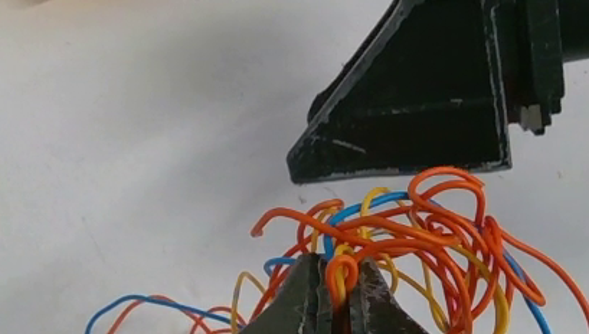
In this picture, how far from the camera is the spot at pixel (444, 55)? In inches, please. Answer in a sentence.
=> Seen from the camera, the spot at pixel (444, 55) lies at a depth of 8.0 inches.
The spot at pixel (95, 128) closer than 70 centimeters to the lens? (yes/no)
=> Yes
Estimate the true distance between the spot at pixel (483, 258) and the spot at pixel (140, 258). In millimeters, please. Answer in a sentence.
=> The spot at pixel (483, 258) and the spot at pixel (140, 258) sit about 179 millimeters from each other.
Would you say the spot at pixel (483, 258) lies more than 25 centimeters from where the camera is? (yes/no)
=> No
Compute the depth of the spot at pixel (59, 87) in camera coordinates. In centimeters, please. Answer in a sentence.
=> The z-distance from the camera to the spot at pixel (59, 87) is 31.6 centimeters.
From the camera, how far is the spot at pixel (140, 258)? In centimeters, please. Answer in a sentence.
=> The distance between the lens and the spot at pixel (140, 258) is 28.9 centimeters.
